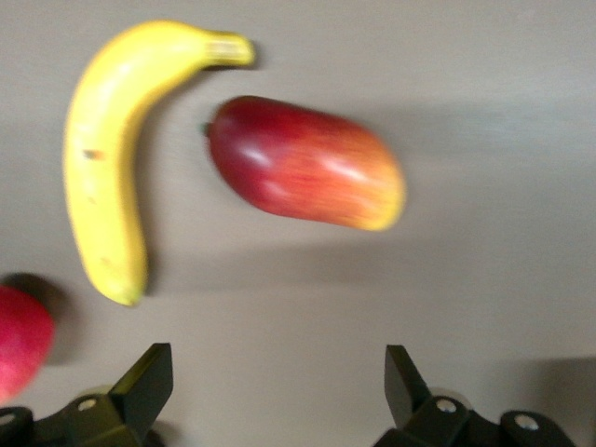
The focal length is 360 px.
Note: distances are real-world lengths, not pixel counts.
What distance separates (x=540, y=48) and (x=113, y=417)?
0.952ft

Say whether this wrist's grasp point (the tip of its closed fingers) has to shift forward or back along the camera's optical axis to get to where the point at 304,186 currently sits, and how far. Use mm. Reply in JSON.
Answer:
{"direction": "forward", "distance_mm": 30}

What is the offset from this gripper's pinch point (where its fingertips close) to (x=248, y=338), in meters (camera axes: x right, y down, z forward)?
(-0.031, 0.024, 0.116)

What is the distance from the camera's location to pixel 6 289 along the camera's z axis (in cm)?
24.6

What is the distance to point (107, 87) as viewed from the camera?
0.201 metres

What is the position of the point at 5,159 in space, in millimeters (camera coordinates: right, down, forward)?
(-203, -47, 246)

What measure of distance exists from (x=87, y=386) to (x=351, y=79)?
0.313m

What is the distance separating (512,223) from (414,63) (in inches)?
5.16

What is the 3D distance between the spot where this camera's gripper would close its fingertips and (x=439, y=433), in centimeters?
8.7

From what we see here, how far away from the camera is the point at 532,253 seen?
0.261m

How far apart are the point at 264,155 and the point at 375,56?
104 millimetres

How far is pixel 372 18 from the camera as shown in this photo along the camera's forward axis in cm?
22.1

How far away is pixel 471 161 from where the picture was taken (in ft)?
0.800

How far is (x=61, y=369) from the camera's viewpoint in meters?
0.289

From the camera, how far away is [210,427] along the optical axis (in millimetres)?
303

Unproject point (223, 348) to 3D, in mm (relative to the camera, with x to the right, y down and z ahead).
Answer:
(-61, 95, 283)

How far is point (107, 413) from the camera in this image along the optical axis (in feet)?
0.328

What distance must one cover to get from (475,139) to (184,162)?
0.645 ft

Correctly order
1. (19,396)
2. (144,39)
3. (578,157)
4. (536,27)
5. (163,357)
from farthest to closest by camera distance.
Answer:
(19,396)
(578,157)
(536,27)
(144,39)
(163,357)

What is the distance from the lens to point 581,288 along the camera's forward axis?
0.268 metres

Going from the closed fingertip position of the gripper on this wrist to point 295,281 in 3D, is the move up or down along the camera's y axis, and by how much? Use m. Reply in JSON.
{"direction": "up", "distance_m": 0.022}

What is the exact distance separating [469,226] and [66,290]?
302 millimetres

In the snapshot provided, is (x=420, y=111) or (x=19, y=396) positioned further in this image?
(x=19, y=396)

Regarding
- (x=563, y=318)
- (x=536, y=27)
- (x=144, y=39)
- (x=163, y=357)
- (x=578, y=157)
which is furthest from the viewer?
(x=563, y=318)

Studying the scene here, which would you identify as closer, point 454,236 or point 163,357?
point 163,357

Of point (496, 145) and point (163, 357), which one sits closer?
point (163, 357)

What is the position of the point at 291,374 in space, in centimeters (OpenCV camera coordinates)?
(-0.7, 11.8, 28.9)
